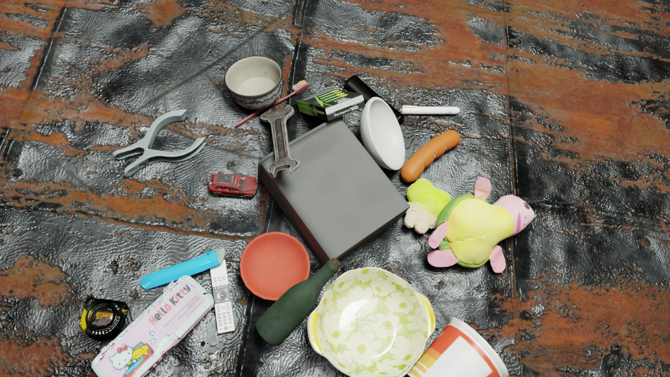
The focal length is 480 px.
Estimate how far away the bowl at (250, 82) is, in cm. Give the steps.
Opposite edges: (225, 81), (282, 81)
Actual span ≈ 11.6 cm
Span in the image = 282 - 225 = 57 px
Depth = focal length * actual span / span in the image = 480 * 11.6 / 57 = 97.7 cm
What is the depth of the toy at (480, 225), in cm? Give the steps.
Opposite edges: (487, 178), (435, 267)
Actual span ≈ 19.5 cm
Span in the image = sqrt((487 - 435)^2 + (267 - 178)^2) = 103 px
Depth = focal length * actual span / span in the image = 480 * 19.5 / 103 = 90.9 cm
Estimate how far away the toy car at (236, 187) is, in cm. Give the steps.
Opposite edges: (208, 182), (257, 187)
Actual span ≈ 9.2 cm
Span in the image = sqrt((257 - 208)^2 + (187 - 182)^2) = 49 px
Depth = focal length * actual span / span in the image = 480 * 9.2 / 49 = 90.1 cm
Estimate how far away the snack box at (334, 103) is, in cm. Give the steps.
Opposite edges: (301, 112), (361, 94)
Actual span ≈ 12.4 cm
Span in the image = sqrt((361 - 301)^2 + (112 - 94)^2) = 63 px
Depth = focal length * actual span / span in the image = 480 * 12.4 / 63 = 94.5 cm
